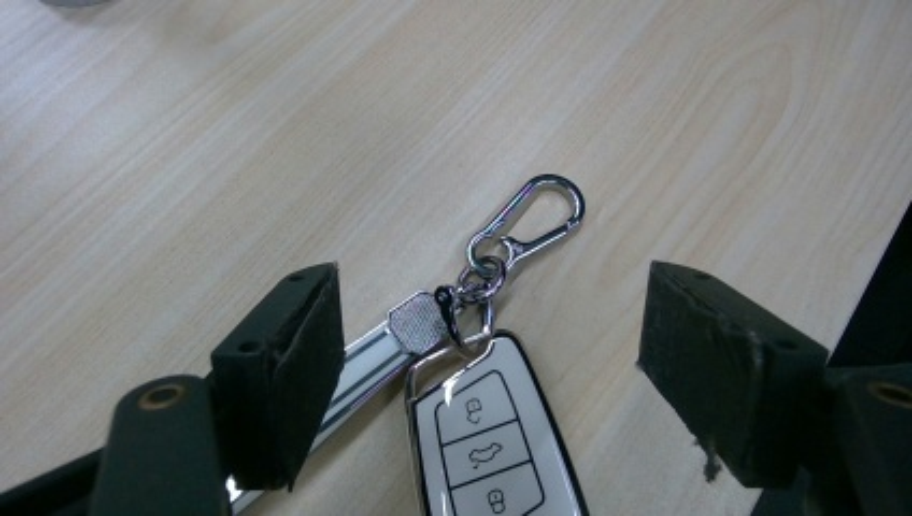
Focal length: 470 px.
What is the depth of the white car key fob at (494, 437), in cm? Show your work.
Actual size ≈ 3.7 cm
Edges: (415, 464), (552, 419)
Size in pixels = √((552 − 415)² + (464 − 419)²) = 144 px
Distance = focal length × actual size ÷ size in pixels = 470 × 3.7 ÷ 144 = 12.1 cm
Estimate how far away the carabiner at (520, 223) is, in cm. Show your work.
Actual size ≈ 1.8 cm
Edges: (503, 206), (542, 245)
Size in pixels = √((542 − 503)² + (245 − 206)²) = 55 px
Distance = focal length × actual size ÷ size in pixels = 470 × 1.8 ÷ 55 = 15.4 cm
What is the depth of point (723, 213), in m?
0.154
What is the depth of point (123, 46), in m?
0.184
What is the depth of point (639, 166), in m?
0.161
